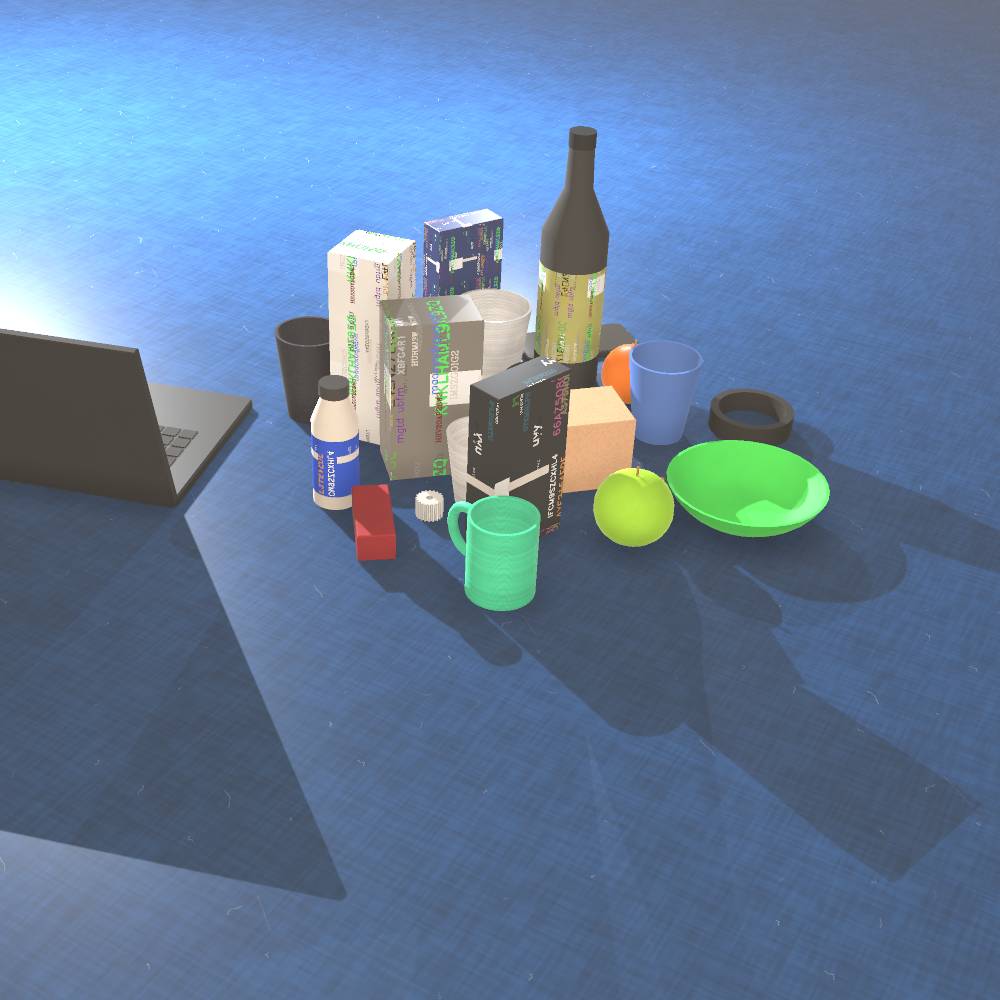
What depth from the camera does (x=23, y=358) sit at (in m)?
1.328

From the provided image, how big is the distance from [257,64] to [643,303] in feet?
3.862

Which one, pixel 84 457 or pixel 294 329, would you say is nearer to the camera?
pixel 84 457

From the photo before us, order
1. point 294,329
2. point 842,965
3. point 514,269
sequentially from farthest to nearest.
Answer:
point 514,269 → point 294,329 → point 842,965

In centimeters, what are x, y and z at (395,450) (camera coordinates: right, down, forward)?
(-10.8, -5.1, 148.5)

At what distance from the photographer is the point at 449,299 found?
1465 millimetres

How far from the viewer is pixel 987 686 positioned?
1264 mm

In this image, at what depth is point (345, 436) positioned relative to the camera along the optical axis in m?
1.410

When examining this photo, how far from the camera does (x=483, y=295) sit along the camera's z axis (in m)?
1.675

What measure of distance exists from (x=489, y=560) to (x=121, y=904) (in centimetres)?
44.4

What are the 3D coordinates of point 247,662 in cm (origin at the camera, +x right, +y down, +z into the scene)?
(-21.9, 14.1, 124.8)

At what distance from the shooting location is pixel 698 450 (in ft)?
4.966

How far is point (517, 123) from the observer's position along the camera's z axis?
8.149ft

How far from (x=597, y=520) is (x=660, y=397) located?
0.207 metres

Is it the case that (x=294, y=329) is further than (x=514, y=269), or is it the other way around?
(x=514, y=269)

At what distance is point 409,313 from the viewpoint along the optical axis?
143.4cm

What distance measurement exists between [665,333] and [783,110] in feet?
3.205
